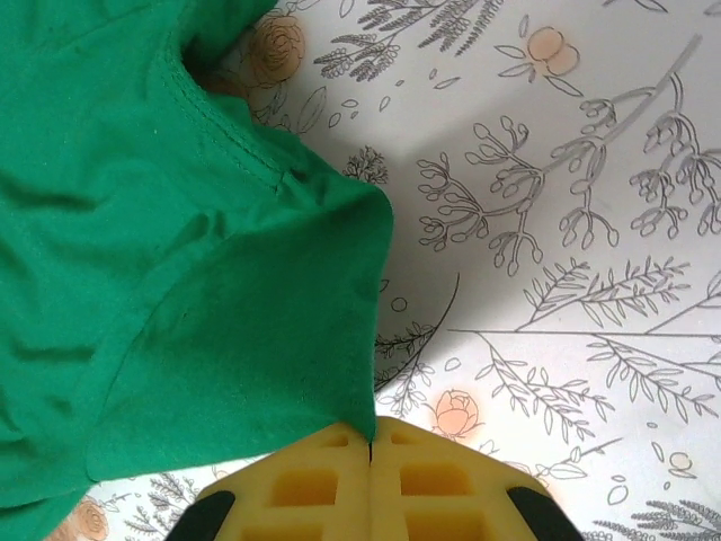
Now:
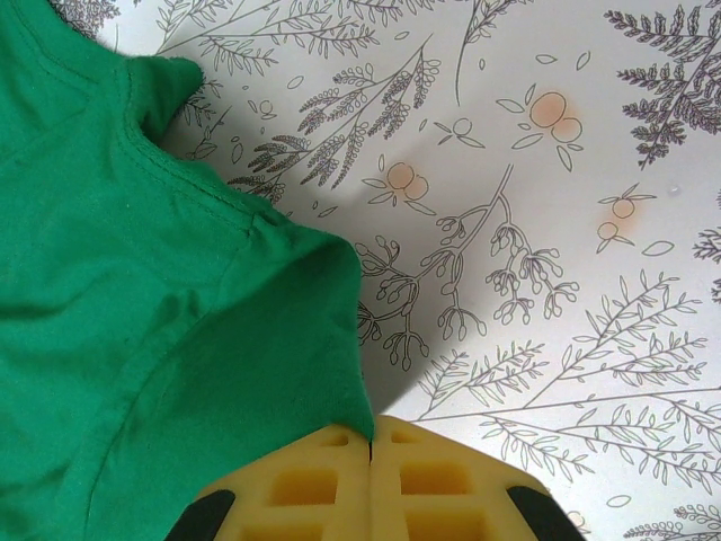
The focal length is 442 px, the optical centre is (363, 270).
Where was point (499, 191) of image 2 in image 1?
[673, 70]
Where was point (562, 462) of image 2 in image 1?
[680, 399]
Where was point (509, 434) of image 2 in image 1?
[621, 360]
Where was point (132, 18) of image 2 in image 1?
out of view
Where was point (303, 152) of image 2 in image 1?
[427, 8]
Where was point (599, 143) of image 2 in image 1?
out of view
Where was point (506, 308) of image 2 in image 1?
[649, 216]
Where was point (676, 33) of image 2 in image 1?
out of view
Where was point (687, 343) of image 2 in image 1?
out of view
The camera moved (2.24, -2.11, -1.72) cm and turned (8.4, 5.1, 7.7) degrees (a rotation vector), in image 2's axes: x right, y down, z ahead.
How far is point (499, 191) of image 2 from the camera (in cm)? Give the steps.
Same point in image 1: (673, 70)
Lens distortion: small
Corrected for the turn = (673, 70) rotated by (-8.4, -5.1, -7.7) degrees = (581, 119)
Parallax in x = 581 − 499 = 82 px
Pixels from centre = 581 − 363 = 218 px
Depth = (focal length × move right − pixels from centre × move ahead) / parallax = (442 × 2.24 − 218 × (-1.72)) / 82 = (990.08 − (-374.96)) / 82 = 1365.04 / 82 = 16.6 cm
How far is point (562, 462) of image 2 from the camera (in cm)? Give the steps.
Same point in image 1: (680, 399)
Lens distortion: small
Corrected for the turn = (680, 399) rotated by (-8.4, -5.1, -7.7) degrees = (655, 421)
Parallax in x = 655 − 562 = 93 px
Pixels from centre = 655 − 363 = 292 px
Depth = (focal length × move right − pixels from centre × move ahead) / parallax = (442 × 2.24 − 292 × (-1.72)) / 93 = (990.08 − (-502.24)) / 93 = 1492.32 / 93 = 16.0 cm
